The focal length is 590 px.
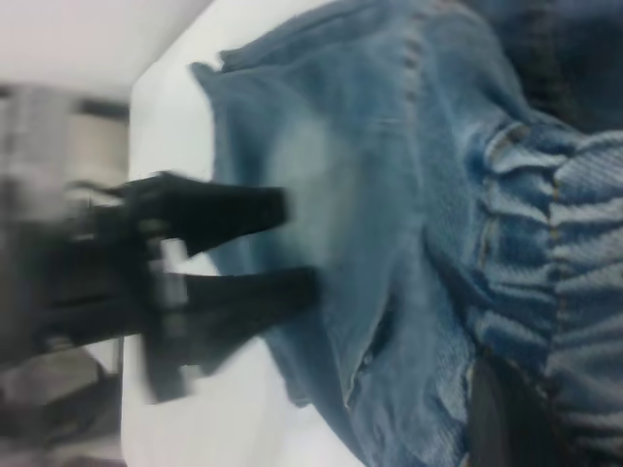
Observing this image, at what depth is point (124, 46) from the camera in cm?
79.1

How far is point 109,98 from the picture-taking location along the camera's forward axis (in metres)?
0.965

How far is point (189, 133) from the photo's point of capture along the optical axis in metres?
0.643

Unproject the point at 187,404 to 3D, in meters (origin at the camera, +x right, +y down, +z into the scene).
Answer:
(-0.125, 0.175, 0.626)

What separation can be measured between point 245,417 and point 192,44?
0.396 metres

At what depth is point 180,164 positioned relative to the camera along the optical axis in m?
0.669

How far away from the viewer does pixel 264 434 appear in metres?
0.455

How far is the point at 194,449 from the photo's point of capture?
0.600 metres

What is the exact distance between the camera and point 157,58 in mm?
789

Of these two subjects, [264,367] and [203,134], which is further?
[203,134]

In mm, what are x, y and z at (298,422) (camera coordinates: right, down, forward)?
(-6, 126, 405)

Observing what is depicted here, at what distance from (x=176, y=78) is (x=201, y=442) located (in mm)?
404

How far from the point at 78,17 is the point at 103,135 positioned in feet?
1.147

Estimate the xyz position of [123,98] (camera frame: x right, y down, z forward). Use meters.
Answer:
(-0.296, -0.226, 0.962)

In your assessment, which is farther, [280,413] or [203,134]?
[203,134]

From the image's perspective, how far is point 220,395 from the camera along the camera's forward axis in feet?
1.775

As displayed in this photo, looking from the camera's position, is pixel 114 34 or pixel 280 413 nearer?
pixel 280 413

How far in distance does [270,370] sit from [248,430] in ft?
0.222

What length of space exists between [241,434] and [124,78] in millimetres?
602

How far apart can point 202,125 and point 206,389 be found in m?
0.263

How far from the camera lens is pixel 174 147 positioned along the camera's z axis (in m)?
0.693
